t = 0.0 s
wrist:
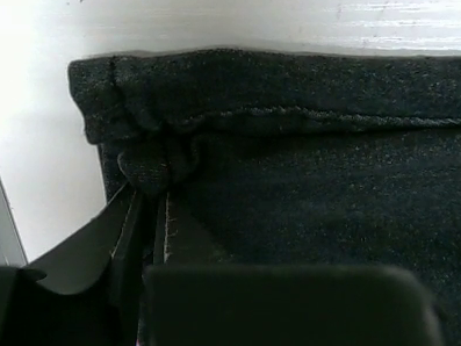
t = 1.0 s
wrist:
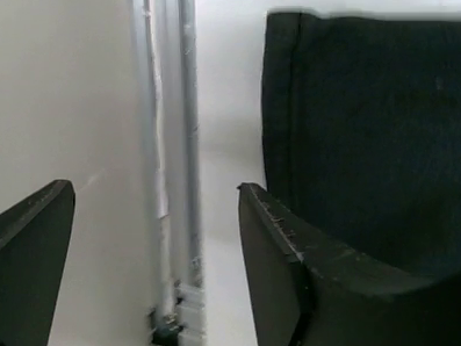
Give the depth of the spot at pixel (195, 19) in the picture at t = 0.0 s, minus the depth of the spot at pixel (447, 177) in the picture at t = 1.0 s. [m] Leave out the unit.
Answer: -0.111
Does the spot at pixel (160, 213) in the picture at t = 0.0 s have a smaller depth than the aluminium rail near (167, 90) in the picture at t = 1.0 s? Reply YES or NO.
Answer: YES
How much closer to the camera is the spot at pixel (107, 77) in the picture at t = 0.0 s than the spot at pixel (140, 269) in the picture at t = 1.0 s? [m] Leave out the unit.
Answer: 0.246
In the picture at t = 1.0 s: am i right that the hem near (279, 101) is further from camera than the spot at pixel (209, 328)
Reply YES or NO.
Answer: NO
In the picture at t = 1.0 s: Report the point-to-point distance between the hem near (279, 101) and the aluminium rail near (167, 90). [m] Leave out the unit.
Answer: 0.082
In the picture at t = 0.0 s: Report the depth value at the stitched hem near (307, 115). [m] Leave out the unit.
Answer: 0.124
